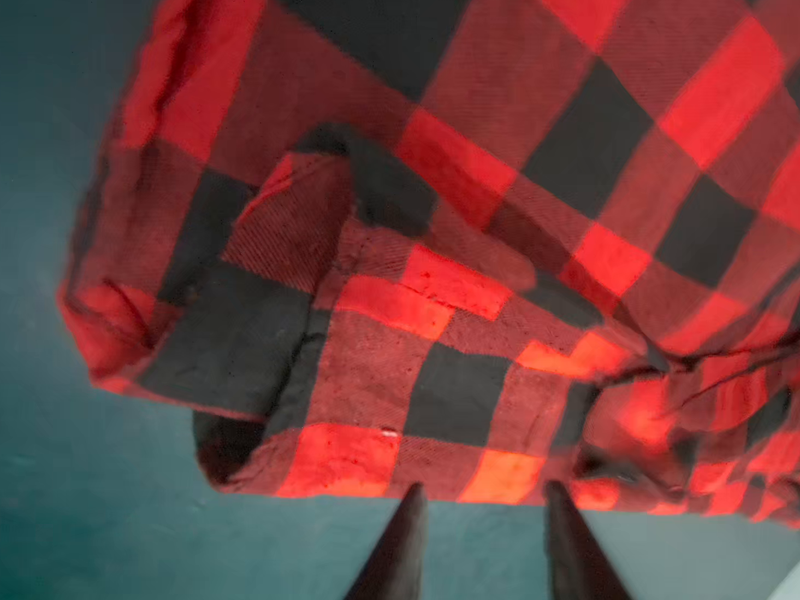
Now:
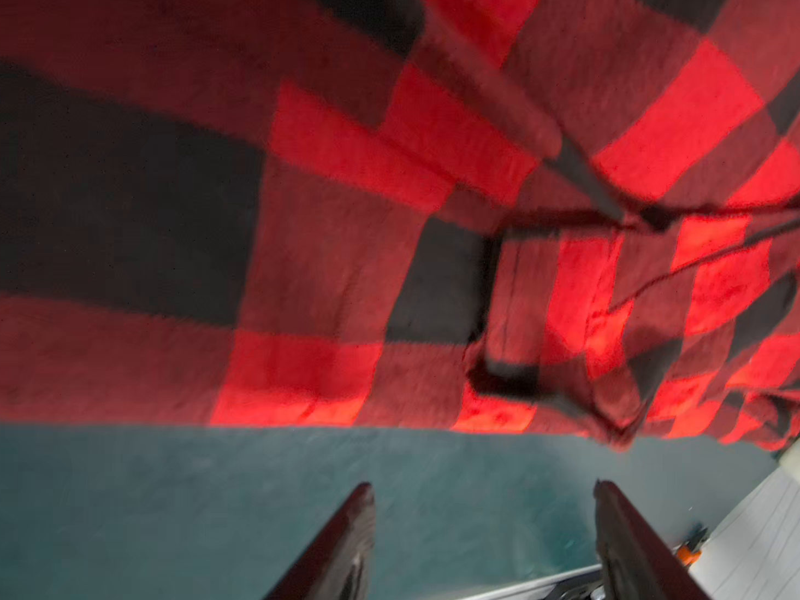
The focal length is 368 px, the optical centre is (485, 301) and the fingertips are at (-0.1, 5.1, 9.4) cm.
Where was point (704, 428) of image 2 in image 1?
[736, 506]
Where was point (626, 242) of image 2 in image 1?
[670, 379]
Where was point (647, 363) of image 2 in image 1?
[686, 450]
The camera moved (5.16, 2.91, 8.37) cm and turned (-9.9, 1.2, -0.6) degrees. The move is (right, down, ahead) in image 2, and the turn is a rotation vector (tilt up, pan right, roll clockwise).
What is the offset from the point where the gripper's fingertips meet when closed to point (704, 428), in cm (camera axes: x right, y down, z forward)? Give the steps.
Match in image 1: (736, 506)
Lens distortion: small
Without the rotation = (736, 506) rotated by (9.9, -1.2, 0.6) degrees = (705, 430)
Shift in y = 430 - 428 = 2 px, too small to triangulate
Depth ≈ 24.0 cm
Right of the camera ≈ 14.3 cm
Down from the camera ≈ 7.7 cm
Offset = (right, down, depth) - fingertips = (14.3, 7.7, 24.0) - (-0.1, 5.1, 9.4) = (14.4, 2.6, 14.6) cm
Between the fingers? no
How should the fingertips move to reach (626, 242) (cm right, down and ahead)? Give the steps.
Match in image 1: (670, 379)
Lens distortion: small, but non-square pixels can throw off triangulation
Depth ≈ 11.5 cm
Right of the camera = (x - centre x) × depth / focal length = (626 - 485) × 11.5 / 368 = 4.4 cm
Down from the camera = (y - centre y) × depth / focal length = (242 - 301) × 11.5 / 368 = -1.8 cm
Offset = (right, down, depth) - fingertips = (4.4, -1.8, 11.5) - (-0.1, 5.1, 9.4) = (4.5, -6.9, 2.1) cm
Between the fingers? no
